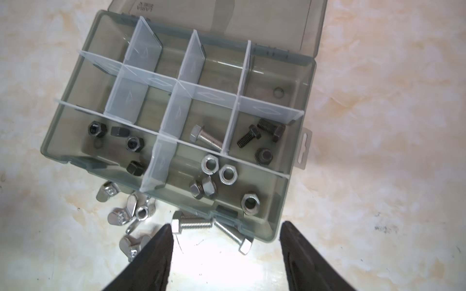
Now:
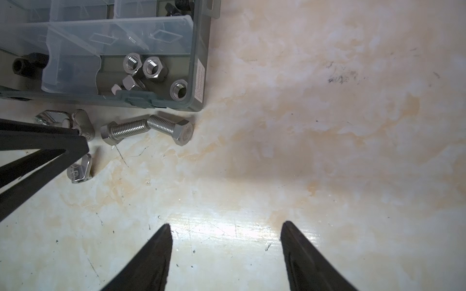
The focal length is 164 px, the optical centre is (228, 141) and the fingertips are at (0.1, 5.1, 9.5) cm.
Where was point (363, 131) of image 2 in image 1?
[399, 280]
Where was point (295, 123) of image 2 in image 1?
[343, 256]
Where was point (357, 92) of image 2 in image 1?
[397, 244]
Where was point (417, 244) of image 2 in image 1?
out of view
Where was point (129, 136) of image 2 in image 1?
[192, 229]
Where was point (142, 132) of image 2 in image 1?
[205, 228]
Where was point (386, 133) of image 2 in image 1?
[416, 287]
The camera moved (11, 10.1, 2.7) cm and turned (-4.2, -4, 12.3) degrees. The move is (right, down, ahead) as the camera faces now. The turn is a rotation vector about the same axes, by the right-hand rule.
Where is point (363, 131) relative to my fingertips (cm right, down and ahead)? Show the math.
In image 1: (399, 280)
Lens distortion: small, but non-square pixels can throw off triangulation
Estimated depth ≈ 16.0 cm
Right of the camera = (x - centre x) × depth / focal length = (363 - 228) × 16.0 / 164 = 13.2 cm
Down from the camera = (y - centre y) × depth / focal length = (131 - 141) × 16.0 / 164 = -1.0 cm
From the fingertips = (right, down, depth) - fingertips = (13.2, -1.0, 16.0) - (0.1, 5.1, 9.5) = (13.1, -6.1, 6.5) cm
Between the fingers? no
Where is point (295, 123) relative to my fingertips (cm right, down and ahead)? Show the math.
In image 1: (343, 256)
Lens distortion: small, but non-square pixels can throw off triangulation
Estimated depth ≈ 17.2 cm
Right of the camera = (x - centre x) × depth / focal length = (295 - 228) × 17.2 / 164 = 7.0 cm
Down from the camera = (y - centre y) × depth / focal length = (123 - 141) × 17.2 / 164 = -1.9 cm
From the fingertips = (right, down, depth) - fingertips = (7.0, -1.9, 17.2) - (0.1, 5.1, 9.5) = (6.9, -7.0, 7.7) cm
Between the fingers? no
